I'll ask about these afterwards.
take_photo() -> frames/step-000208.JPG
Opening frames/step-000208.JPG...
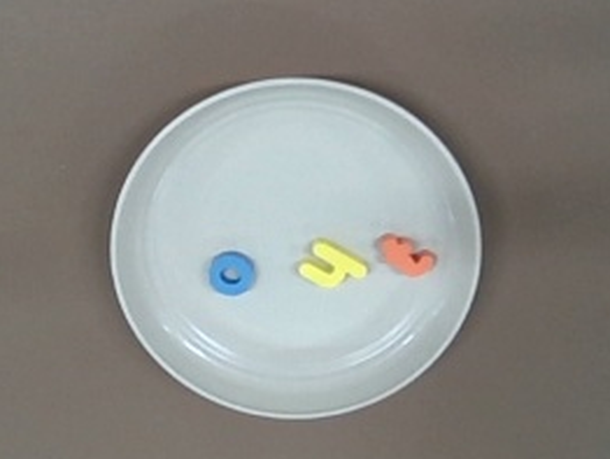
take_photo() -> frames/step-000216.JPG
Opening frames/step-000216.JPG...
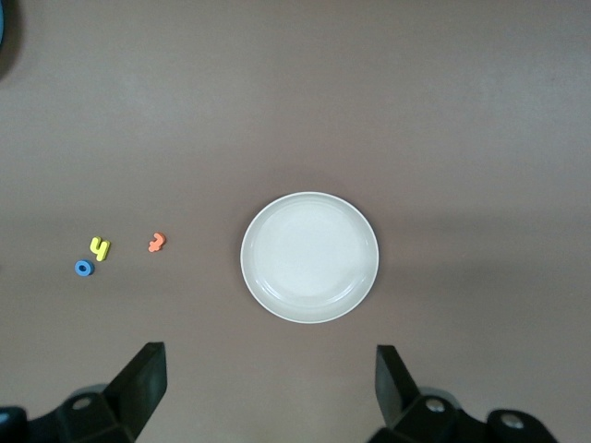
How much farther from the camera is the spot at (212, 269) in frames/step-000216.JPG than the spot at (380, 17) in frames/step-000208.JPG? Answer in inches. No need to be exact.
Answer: 3 inches
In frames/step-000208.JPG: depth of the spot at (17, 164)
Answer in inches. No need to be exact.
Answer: 19 inches
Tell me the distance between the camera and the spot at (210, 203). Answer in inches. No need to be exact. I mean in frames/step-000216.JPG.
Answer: 21 inches
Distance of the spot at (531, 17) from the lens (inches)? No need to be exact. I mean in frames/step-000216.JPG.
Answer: 18 inches
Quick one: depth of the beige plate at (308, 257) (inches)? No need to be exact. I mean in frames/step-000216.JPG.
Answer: 21 inches
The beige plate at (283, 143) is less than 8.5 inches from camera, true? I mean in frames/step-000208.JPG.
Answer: No
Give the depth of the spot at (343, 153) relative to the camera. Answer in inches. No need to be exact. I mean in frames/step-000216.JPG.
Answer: 20 inches
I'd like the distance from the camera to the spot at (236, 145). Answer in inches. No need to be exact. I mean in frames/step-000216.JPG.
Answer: 20 inches
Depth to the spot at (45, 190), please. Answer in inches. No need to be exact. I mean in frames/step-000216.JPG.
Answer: 21 inches
